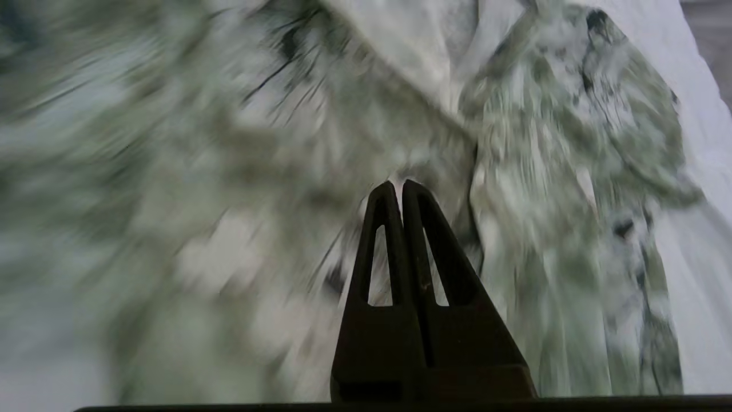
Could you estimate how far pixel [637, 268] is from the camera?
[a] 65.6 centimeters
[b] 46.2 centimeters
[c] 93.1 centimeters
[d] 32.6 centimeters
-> d
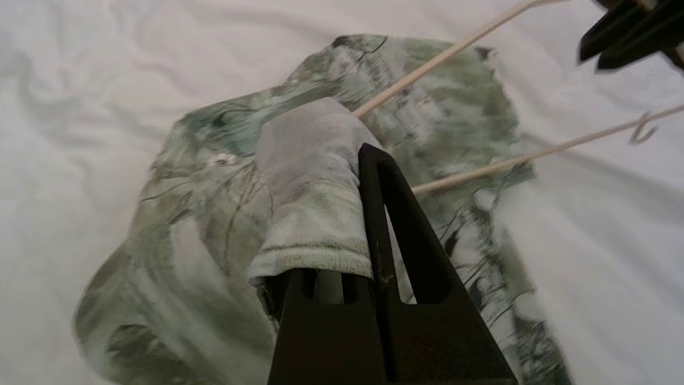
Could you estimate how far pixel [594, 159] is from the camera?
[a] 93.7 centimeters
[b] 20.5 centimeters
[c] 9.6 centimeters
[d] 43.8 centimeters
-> d
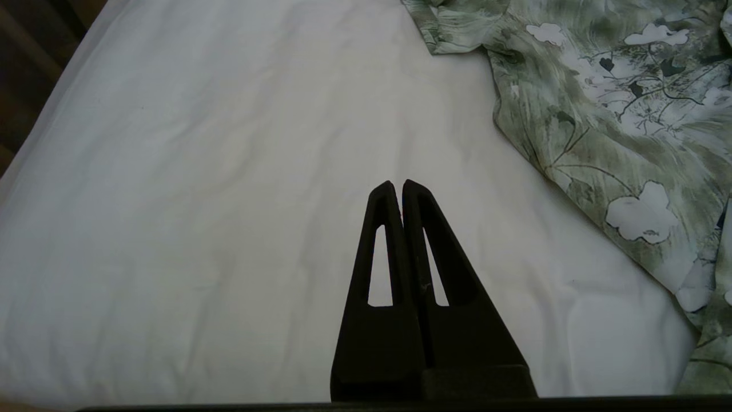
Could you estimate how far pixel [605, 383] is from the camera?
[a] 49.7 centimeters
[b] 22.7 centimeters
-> b
